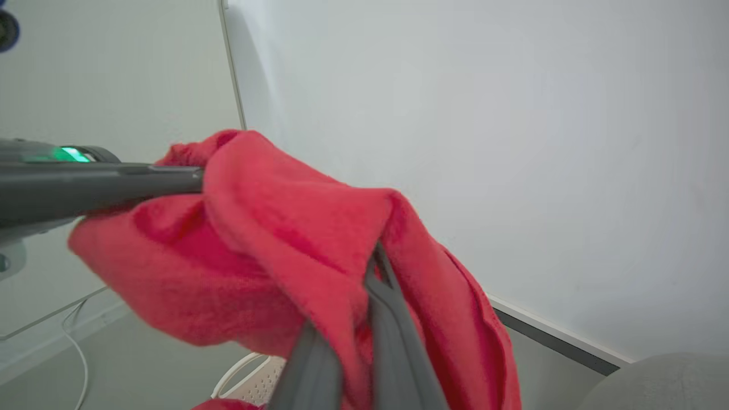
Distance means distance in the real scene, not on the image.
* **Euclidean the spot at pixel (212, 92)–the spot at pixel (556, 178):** 83.9 centimeters
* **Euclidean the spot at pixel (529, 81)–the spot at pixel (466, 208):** 28.4 centimeters
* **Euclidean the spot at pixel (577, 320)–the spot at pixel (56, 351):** 117.2 centimeters
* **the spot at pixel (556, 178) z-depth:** 50.6 centimeters
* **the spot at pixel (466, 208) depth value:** 65.8 centimeters
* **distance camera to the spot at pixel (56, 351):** 59.3 centimeters
